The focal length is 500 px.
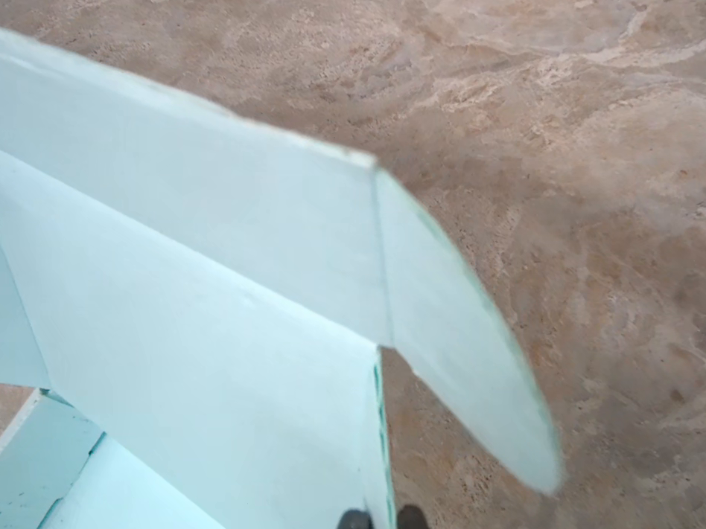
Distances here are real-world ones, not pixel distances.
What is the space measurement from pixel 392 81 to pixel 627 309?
17.2 cm

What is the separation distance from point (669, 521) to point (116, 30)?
1.347ft

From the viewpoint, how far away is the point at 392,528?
3.23 inches

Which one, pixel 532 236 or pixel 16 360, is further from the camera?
pixel 532 236

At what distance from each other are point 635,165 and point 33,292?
0.262m

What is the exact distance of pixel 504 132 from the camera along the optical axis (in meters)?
0.266

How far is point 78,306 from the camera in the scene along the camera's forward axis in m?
0.154

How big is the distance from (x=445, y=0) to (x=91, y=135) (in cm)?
27.6

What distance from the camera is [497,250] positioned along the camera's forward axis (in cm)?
24.0

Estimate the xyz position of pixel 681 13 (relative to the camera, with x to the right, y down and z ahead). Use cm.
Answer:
(18.8, -13.4, 27.6)

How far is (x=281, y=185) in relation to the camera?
2.88 inches

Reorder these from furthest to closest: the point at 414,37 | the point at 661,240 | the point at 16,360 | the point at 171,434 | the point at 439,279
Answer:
the point at 414,37 → the point at 661,240 → the point at 16,360 → the point at 171,434 → the point at 439,279

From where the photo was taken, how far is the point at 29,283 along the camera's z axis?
16.6cm

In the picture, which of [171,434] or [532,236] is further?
[532,236]

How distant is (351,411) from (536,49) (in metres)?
0.256

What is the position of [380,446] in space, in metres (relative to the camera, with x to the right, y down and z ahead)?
(0.005, 0.029, 0.086)

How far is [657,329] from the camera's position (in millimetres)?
213

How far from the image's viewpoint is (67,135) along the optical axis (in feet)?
0.340

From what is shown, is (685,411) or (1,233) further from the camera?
(685,411)

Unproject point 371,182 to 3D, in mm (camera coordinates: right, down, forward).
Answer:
(3, -10, 65)

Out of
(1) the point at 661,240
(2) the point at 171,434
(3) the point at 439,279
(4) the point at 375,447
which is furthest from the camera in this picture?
(1) the point at 661,240

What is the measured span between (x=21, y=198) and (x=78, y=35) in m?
0.278

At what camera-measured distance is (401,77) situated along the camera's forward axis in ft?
0.961
